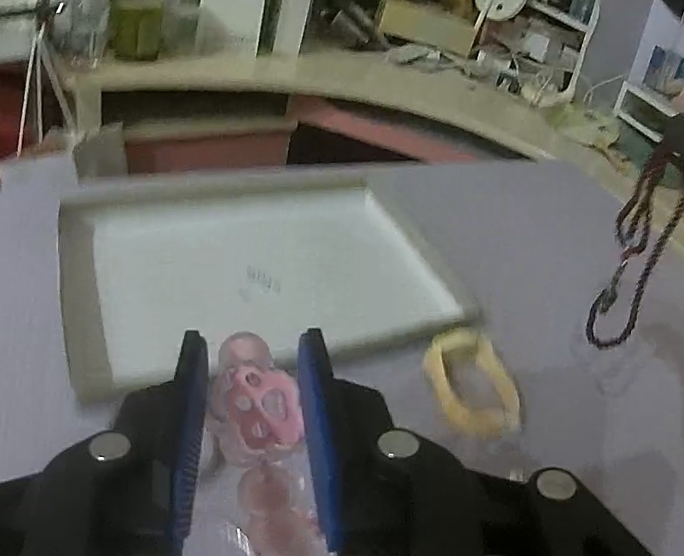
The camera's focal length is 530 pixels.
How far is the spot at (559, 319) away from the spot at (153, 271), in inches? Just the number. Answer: 14.4
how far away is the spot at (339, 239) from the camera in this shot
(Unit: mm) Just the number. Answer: 480
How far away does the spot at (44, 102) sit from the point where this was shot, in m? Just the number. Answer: 0.633
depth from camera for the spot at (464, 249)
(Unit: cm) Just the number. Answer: 51.6
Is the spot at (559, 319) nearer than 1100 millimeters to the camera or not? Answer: Yes
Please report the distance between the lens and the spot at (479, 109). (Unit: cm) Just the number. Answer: 88.3
